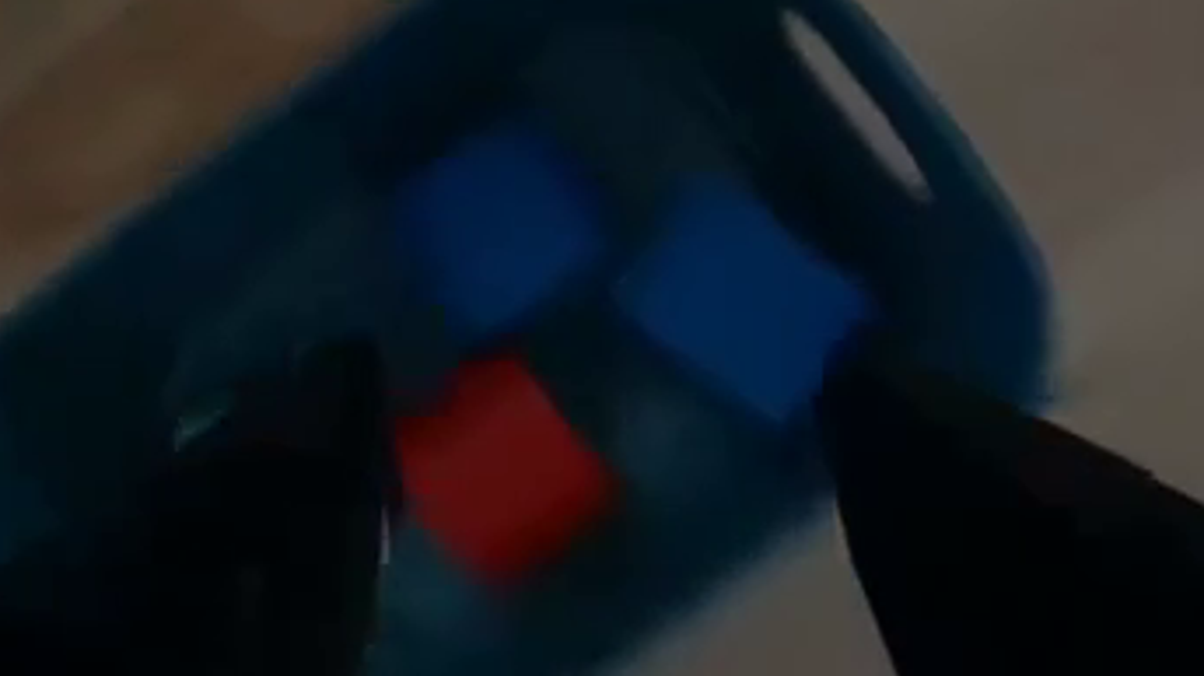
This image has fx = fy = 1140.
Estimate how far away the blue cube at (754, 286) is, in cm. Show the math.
True size ≈ 2.8 cm
Opposite edges: (693, 367), (793, 236)
Apparent size = √((793 − 693)² + (367 − 236)²) = 165 px
Depth = focal length × true size / apparent size = 1140 × 2.8 / 165 = 19.3 cm
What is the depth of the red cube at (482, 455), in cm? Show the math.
True size ≈ 3.2 cm
Opposite edges: (441, 404), (558, 549)
Apparent size = √((558 − 441)² + (549 − 404)²) = 186 px
Depth = focal length × true size / apparent size = 1140 × 3.2 / 186 = 19.6 cm
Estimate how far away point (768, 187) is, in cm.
21.5
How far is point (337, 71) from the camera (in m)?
0.163
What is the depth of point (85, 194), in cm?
22.4
